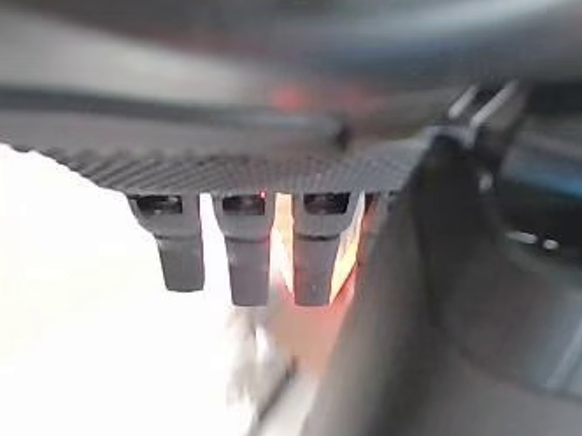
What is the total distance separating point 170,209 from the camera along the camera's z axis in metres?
0.132

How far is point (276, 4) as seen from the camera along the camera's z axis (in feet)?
0.161

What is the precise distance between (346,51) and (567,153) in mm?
24

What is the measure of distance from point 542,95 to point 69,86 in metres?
0.046

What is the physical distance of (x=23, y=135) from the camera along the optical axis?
64 millimetres

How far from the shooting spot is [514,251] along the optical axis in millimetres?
49

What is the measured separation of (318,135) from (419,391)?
31 millimetres

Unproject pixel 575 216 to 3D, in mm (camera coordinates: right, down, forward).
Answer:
(30, 0, 58)

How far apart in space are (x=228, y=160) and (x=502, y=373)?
4.3 cm

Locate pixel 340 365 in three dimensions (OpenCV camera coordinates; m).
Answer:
(0.007, 0.019, 0.068)

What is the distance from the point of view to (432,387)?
0.051 m

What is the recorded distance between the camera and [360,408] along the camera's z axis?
5.9cm

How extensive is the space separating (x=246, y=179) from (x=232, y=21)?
35mm

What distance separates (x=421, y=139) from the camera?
0.068 meters

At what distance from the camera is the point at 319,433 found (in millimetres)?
70

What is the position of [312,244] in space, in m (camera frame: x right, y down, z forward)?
(0.006, 0.008, 0.158)

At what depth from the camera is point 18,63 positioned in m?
0.054
